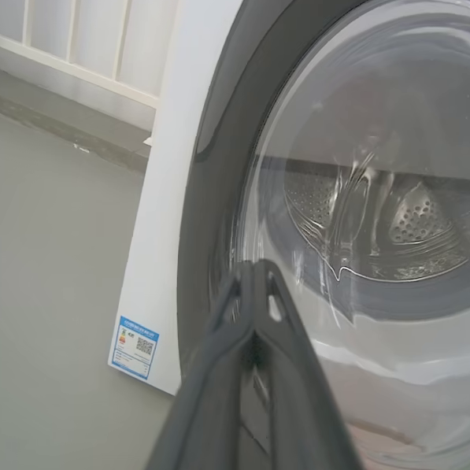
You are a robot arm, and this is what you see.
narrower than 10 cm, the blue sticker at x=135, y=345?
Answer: yes
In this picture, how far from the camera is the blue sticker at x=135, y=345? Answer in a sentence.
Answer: From where the picture was taken, the blue sticker at x=135, y=345 is about 23.7 in away.
